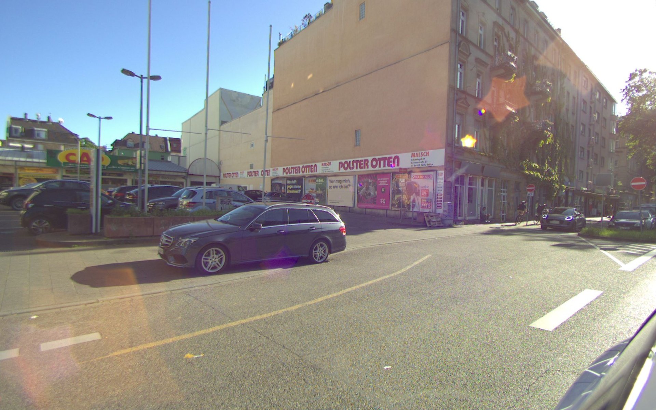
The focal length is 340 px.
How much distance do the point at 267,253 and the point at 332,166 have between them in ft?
75.7

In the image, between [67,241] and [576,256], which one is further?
[576,256]

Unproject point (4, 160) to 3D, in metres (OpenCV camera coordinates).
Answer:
(-36.91, -4.55, 39.25)

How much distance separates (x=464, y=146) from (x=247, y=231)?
61.0 ft

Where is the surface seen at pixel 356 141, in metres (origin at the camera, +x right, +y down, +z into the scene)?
(2.74, -4.73, 28.05)

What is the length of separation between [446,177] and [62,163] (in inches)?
1785

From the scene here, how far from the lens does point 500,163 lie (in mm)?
25989

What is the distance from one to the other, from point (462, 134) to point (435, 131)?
2.22 metres

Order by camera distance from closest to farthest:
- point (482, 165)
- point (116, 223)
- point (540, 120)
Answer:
point (116, 223) → point (482, 165) → point (540, 120)

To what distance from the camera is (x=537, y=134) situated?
2978 centimetres

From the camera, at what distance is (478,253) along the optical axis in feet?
34.4

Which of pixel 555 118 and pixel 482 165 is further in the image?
pixel 555 118

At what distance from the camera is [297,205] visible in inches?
344

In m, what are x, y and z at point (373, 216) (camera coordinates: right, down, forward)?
(3.54, 1.05, 23.84)

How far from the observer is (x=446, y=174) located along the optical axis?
2100cm

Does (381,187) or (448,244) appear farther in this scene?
(381,187)

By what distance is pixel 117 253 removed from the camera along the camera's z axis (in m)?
8.21

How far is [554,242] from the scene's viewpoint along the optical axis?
1352 centimetres

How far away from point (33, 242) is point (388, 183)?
20.2m

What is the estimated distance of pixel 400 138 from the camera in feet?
78.8

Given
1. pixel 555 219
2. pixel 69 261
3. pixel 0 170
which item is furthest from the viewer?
pixel 0 170

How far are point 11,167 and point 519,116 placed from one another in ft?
182

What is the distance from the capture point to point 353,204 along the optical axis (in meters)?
27.9
